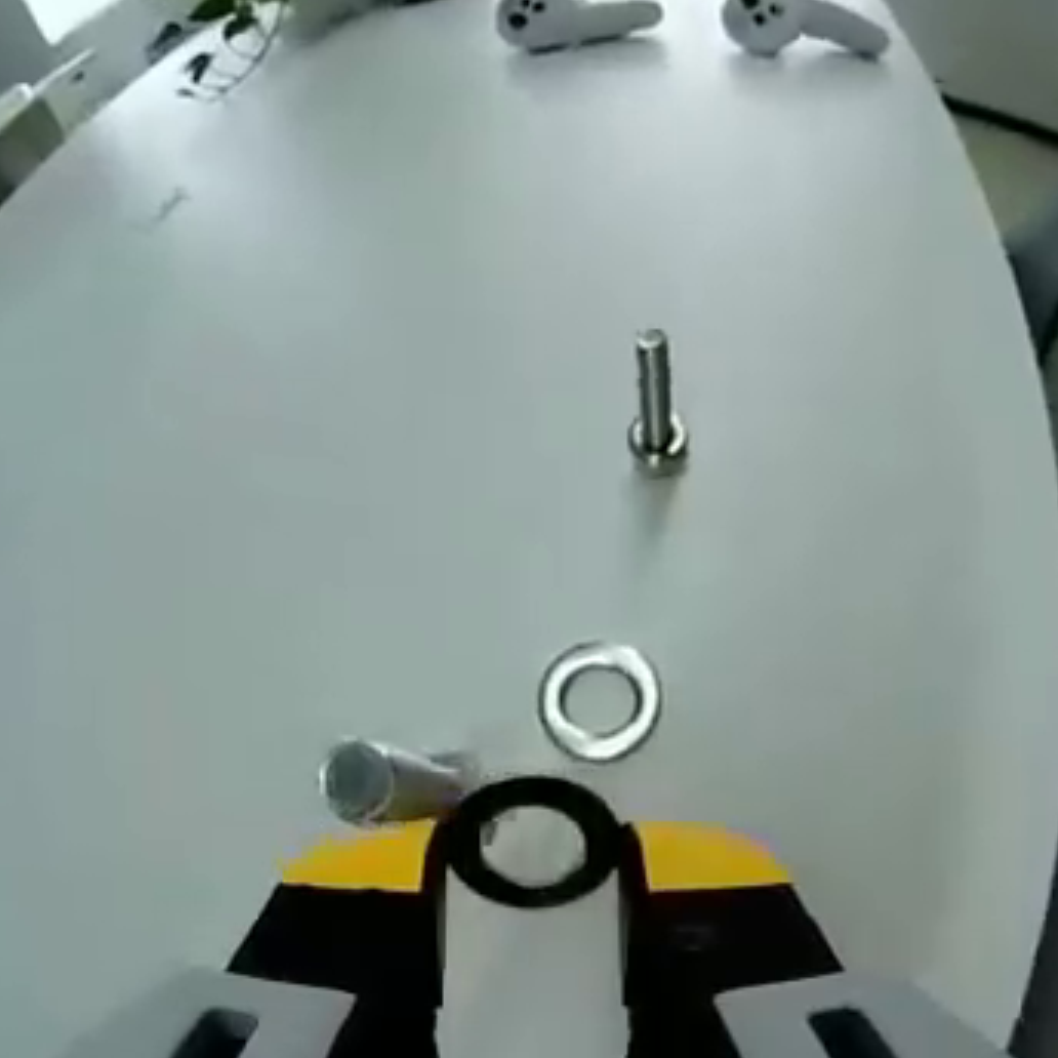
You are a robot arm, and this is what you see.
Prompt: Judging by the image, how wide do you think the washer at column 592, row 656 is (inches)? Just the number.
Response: 1.4

